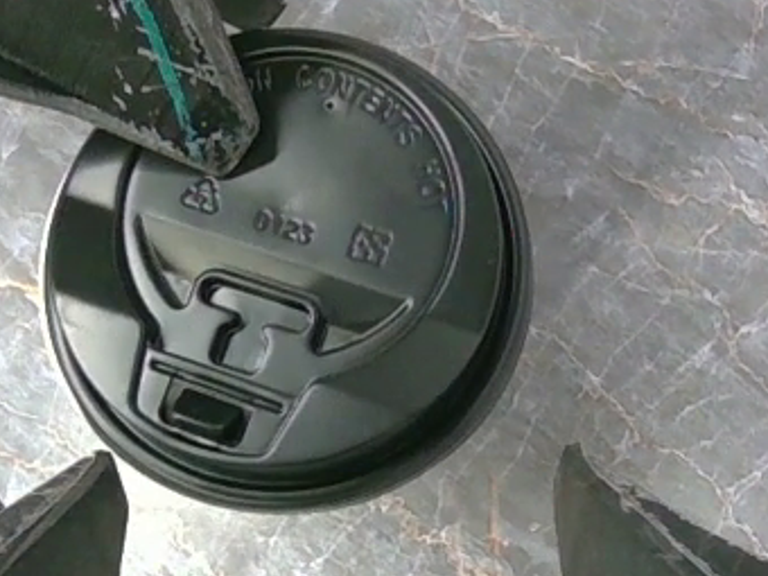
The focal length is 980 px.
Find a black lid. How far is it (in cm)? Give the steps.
Pixel: (290, 297)
Edge pixels: (88, 419), (490, 143)
Apparent span = √((490 - 88)² + (419 - 143)²) = 488 px
Actual span ≈ 8.7 cm
Distance from the camera = focal length · actual span / apparent span = 980 · 8.7 / 488 = 17.5 cm
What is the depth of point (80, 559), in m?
0.125
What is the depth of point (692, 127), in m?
0.286
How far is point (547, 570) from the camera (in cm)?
27.3
